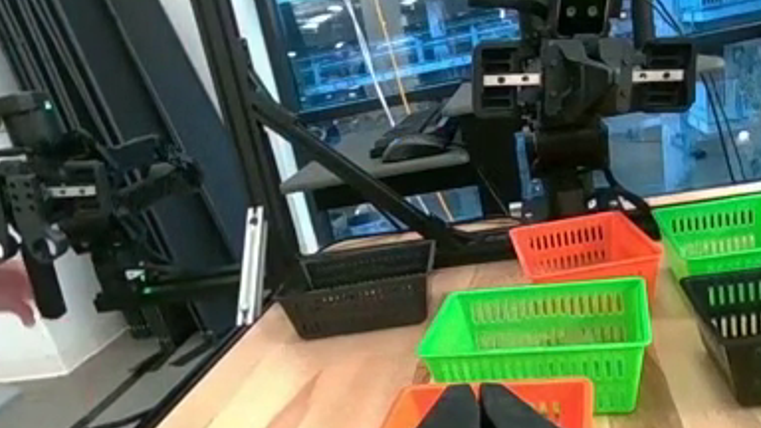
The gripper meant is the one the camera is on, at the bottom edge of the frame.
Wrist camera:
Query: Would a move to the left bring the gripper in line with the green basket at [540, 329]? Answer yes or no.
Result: no
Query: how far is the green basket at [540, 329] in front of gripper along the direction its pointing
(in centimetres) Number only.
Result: 37.2
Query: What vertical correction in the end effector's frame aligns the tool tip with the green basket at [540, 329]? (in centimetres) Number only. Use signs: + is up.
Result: -14.5
